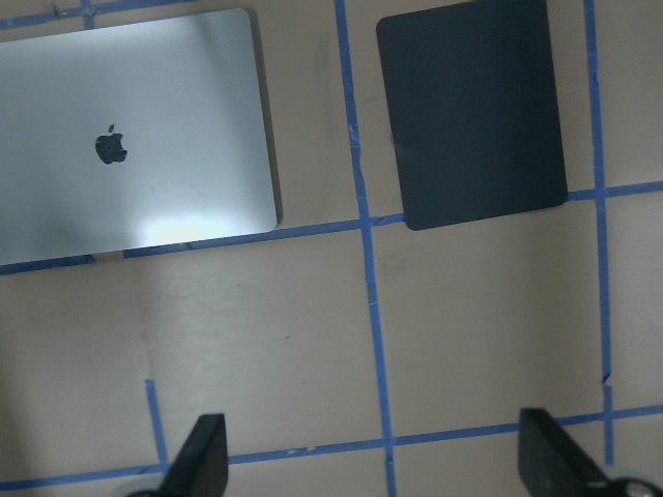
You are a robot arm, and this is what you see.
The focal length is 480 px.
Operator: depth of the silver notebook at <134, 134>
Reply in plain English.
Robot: The z-distance from the camera to the silver notebook at <134, 134> is 463 millimetres.
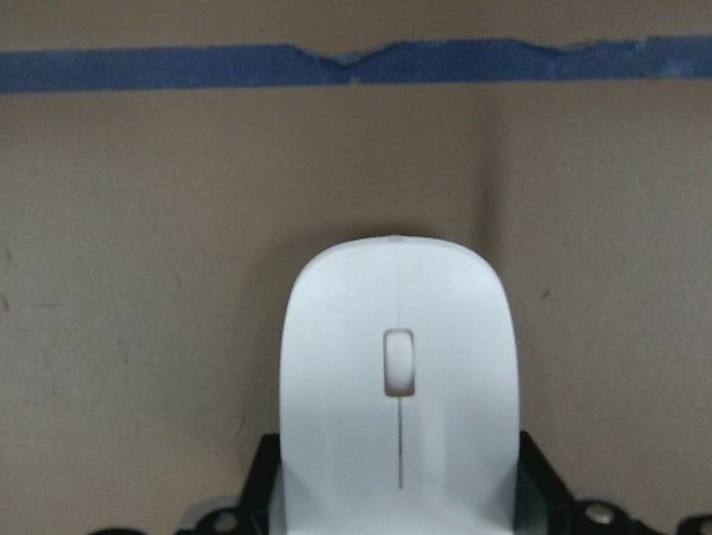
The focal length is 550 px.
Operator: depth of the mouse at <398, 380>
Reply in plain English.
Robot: The z-distance from the camera to the mouse at <398, 380> is 129 millimetres.
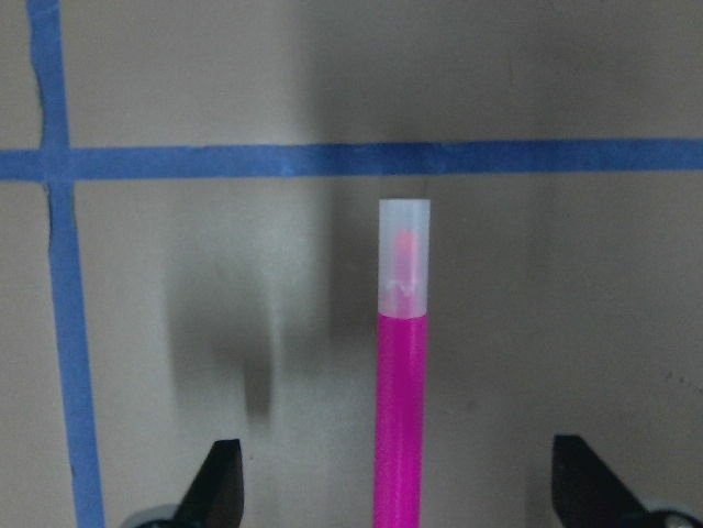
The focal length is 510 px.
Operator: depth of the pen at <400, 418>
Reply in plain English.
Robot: The z-distance from the camera to the pen at <400, 418> is 171 millimetres.
